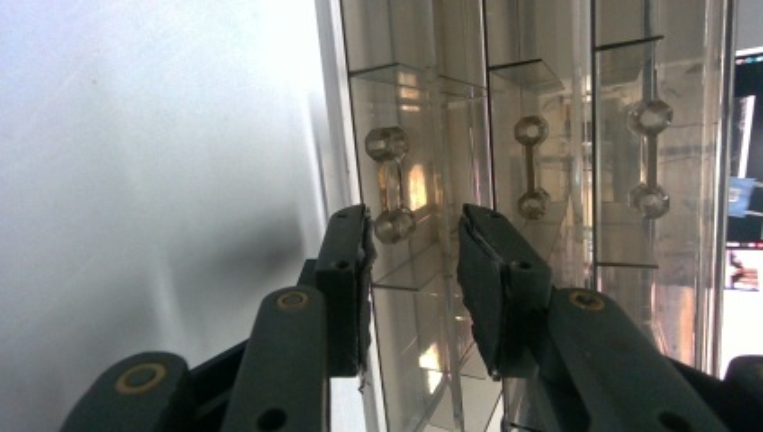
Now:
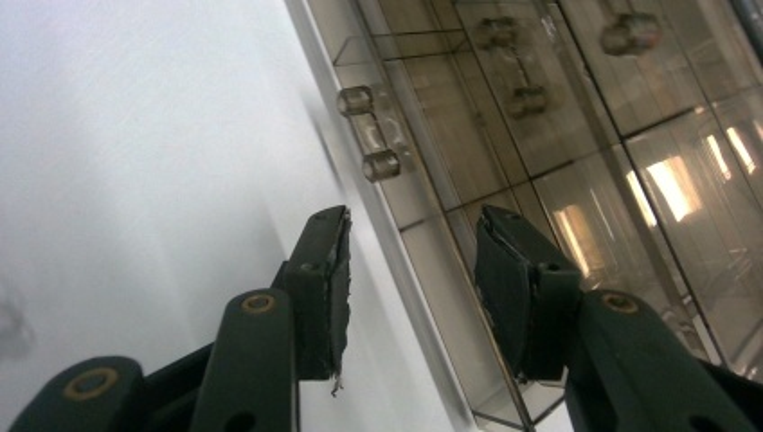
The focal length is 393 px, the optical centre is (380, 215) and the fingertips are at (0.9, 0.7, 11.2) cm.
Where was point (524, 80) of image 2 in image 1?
[536, 182]
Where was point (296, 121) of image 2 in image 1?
[299, 135]
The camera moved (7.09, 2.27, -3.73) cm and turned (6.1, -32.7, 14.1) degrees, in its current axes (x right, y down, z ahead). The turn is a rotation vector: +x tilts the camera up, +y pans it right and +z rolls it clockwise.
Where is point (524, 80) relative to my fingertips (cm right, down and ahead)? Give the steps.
Match in image 1: (536, 182)
Lens distortion: small
With the camera's turn undone = (536, 182) rotated by (-6.1, 32.7, -14.1) degrees = (900, 122)
Shift in x = 900 - 524 = 376 px
Pixels from centre = 900 - 380 = 520 px
Depth = (focal length * move right - pixels from centre * move ahead) / shift = (393 * 7.09 - 520 * (-3.73)) / 376 = (2786.37 - (-1939.6)) / 376 = 4725.97 / 376 = 12.6 cm
Right of the camera = (x - centre x) * depth / focal length = (524 - 380) * 12.6 / 393 = 4.6 cm
Down from the camera = (y - centre y) * depth / focal length = (80 - 215) * 12.6 / 393 = -4.3 cm
From the fingertips = (right, down, depth) - fingertips = (4.6, -4.3, 12.6) - (0.9, 0.7, 11.2) = (3.7, -5.0, 1.4) cm
Between the fingers? no
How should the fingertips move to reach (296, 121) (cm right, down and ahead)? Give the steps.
Match in image 1: (299, 135)
Lens distortion: small
With the camera's turn undone = (299, 135) rotated by (-6.1, 32.7, -14.1) degrees = (516, 170)
Shift in x = 516 - 296 = 220 px
Pixels from centre = 516 - 380 = 136 px
Depth = (focal length * move right - pixels from centre * move ahead) / shift = (393 * 7.09 - 136 * (-3.73)) / 220 = (2786.37 - (-507.28)) / 220 = 3293.65 / 220 = 15.0 cm
Right of the camera = (x - centre x) * depth / focal length = (296 - 380) * 15.0 / 393 = -3.2 cm
Down from the camera = (y - centre y) * depth / focal length = (121 - 215) * 15.0 / 393 = -3.6 cm
From the fingertips = (right, down, depth) - fingertips = (-3.2, -3.6, 15.0) - (0.9, 0.7, 11.2) = (-4.1, -4.3, 3.8) cm
Between the fingers? no
